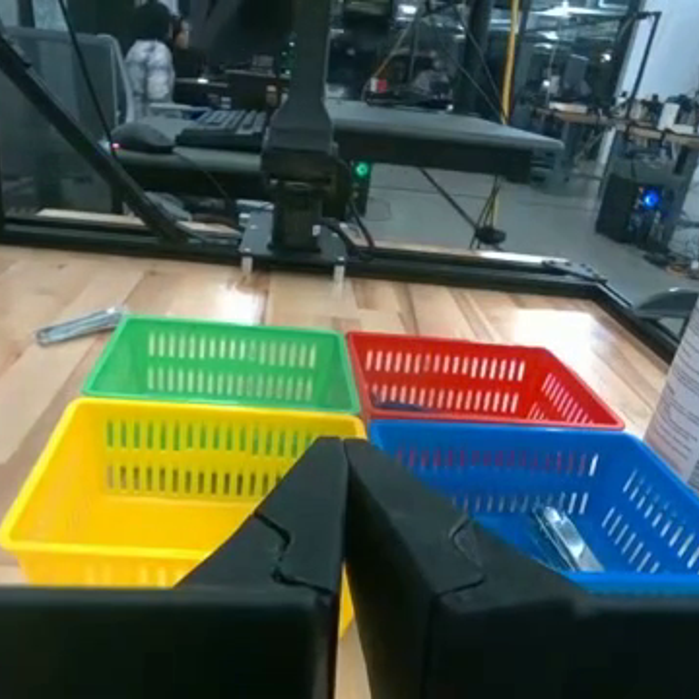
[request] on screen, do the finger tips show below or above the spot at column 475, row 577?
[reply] Above.
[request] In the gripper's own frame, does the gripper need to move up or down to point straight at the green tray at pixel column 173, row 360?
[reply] Down.
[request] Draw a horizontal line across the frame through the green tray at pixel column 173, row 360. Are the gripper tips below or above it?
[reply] Below.
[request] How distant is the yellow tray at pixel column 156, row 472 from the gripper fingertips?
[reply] Approx. 250 mm.
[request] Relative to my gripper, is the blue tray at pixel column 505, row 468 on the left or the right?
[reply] Right.
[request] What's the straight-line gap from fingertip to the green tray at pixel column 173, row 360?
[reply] Approx. 344 mm.
